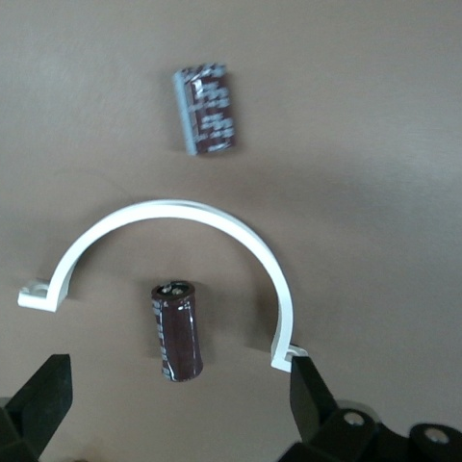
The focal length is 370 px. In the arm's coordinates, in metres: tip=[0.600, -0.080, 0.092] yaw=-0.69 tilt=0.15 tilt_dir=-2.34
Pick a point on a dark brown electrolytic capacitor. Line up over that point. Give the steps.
Dark brown electrolytic capacitor: pixel (178, 330)
Going straight down, the gripper lands at: (189, 304)
Offset right in the picture: about -0.007 m
Offset up in the picture: about -0.016 m
Picture right, in the arm's axes = (cos(yaw), sin(yaw)) = (cos(-0.69), sin(-0.69)) = (0.771, -0.637)
Picture up, in the arm's axes = (-sin(yaw), cos(yaw)) = (0.637, 0.771)
Move = offset right * picture right + offset up * picture up = -0.007 * (0.771, -0.637) + (-0.016) * (0.637, 0.771) = (-0.016, -0.008) m
Target = tip + move = (0.600, -0.080) + (-0.016, -0.008) = (0.584, -0.088) m
Length of the move = sqrt((-0.016)^2 + (-0.008)^2) = 0.018 m
Lined up to begin with (within 0.02 m)? 0.018 < 0.02, so yes
